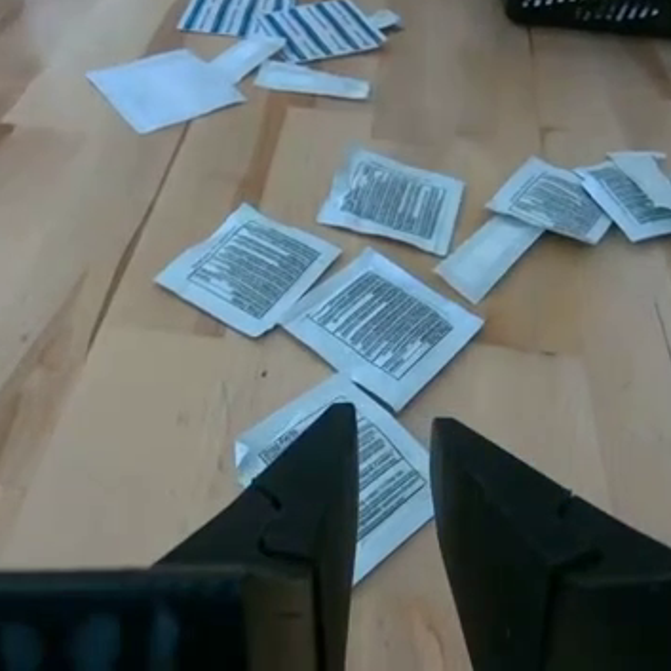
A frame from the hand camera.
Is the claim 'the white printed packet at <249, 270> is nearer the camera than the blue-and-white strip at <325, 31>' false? no
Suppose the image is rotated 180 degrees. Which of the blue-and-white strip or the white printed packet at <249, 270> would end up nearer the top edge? the white printed packet
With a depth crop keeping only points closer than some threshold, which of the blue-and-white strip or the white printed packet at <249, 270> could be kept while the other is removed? the white printed packet
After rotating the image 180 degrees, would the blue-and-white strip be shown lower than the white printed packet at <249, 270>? yes
